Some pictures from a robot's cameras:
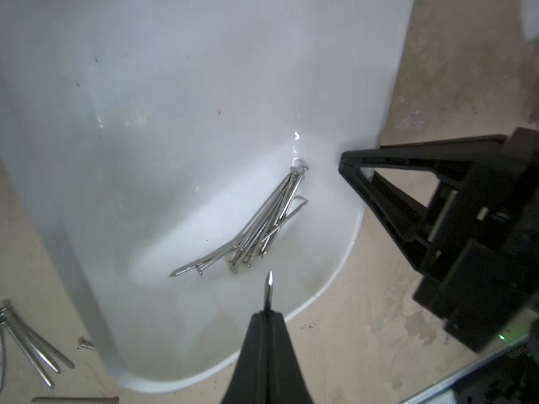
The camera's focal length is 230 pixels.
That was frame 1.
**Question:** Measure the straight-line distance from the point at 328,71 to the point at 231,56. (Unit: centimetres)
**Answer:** 6.9 centimetres

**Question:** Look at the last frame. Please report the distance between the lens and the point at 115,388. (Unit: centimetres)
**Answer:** 22.2 centimetres

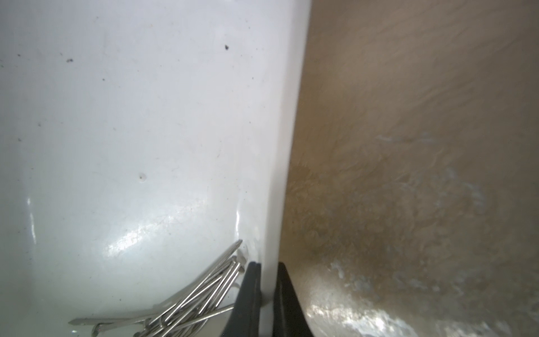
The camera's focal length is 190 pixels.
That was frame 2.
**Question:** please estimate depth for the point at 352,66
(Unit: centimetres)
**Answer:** 10.8 centimetres

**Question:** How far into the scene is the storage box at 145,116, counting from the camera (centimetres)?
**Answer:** 12.7 centimetres

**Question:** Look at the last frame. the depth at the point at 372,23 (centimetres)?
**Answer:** 10.4 centimetres

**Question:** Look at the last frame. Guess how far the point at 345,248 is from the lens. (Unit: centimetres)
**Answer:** 10.8 centimetres

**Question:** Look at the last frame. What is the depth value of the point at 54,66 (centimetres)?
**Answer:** 12.5 centimetres

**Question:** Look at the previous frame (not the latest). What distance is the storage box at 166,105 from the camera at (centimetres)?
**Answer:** 14.4 centimetres

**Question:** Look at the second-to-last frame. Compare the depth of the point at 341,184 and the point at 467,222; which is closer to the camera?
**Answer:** The point at 467,222

